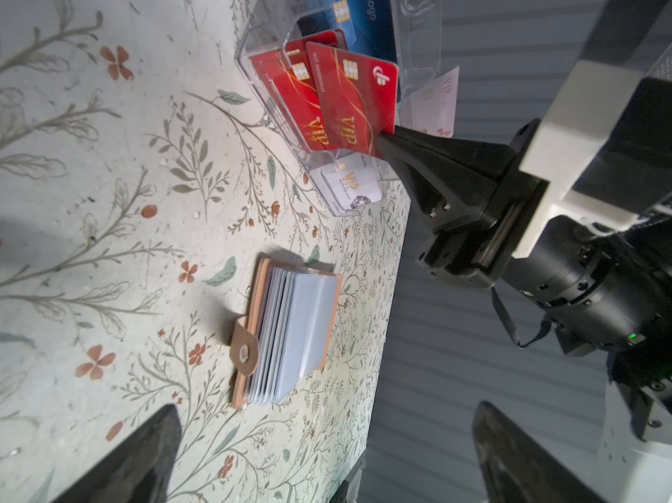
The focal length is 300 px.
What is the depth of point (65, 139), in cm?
10.4
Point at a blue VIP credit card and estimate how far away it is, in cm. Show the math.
Location: (358, 8)
Edge pixels: (298, 25), (393, 25)
Span in pixels = 393 - 298 = 95 px
Real span ≈ 5.8 cm
Distance = focal length × real span / span in pixels = 300 × 5.8 / 95 = 18.3 cm
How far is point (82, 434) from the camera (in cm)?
12.5
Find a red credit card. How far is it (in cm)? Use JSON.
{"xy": [355, 80], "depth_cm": 16.8}
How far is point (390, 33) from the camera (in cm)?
18.3
